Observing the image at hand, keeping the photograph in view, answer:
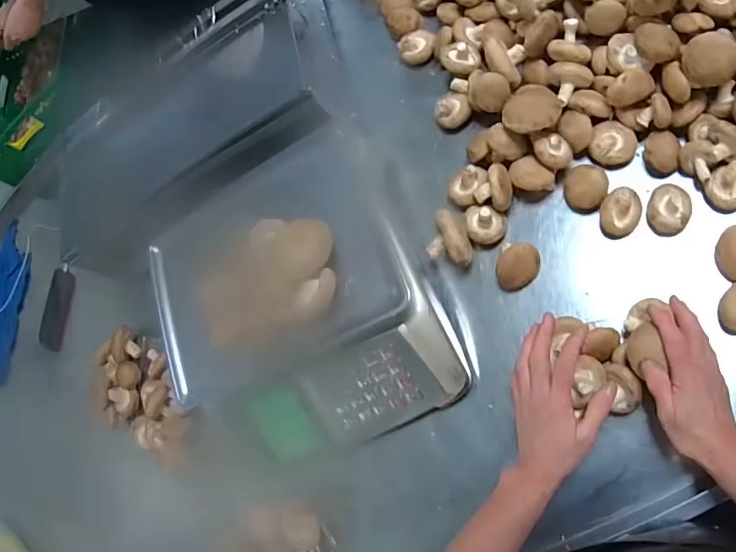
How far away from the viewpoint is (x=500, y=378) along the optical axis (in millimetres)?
565

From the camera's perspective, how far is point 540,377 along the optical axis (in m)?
0.486

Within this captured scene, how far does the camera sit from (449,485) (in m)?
0.563

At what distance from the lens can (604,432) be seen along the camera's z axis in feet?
1.628

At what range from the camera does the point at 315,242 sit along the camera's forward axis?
533mm

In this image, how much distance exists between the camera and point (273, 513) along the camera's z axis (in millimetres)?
654
